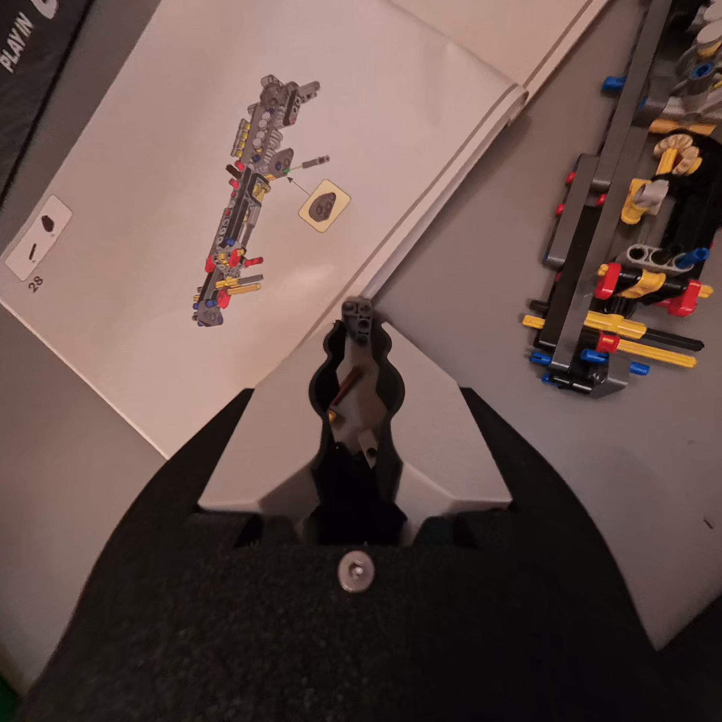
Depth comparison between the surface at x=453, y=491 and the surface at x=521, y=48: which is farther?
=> Checking the surface at x=453, y=491 against the surface at x=521, y=48, the farther from the camera turns out to be the surface at x=521, y=48.
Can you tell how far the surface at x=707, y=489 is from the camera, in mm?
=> The surface at x=707, y=489 has a depth from the camera of 139 millimeters.
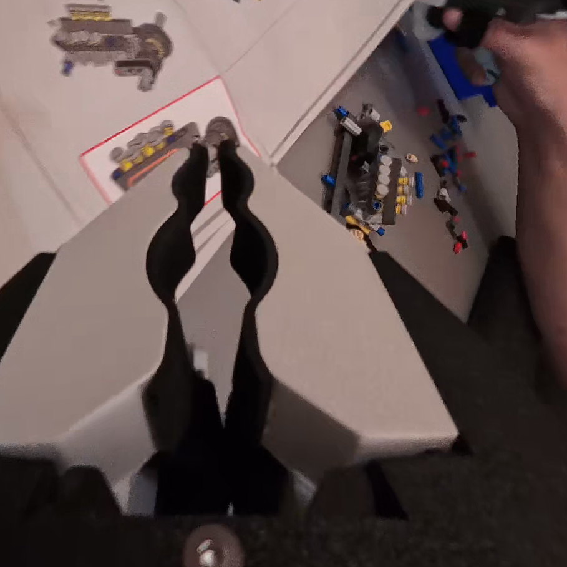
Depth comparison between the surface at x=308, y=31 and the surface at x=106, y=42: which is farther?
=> Checking the surface at x=308, y=31 against the surface at x=106, y=42, the farther from the camera turns out to be the surface at x=308, y=31.
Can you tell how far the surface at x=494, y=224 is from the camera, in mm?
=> The surface at x=494, y=224 has a depth from the camera of 582 millimeters.
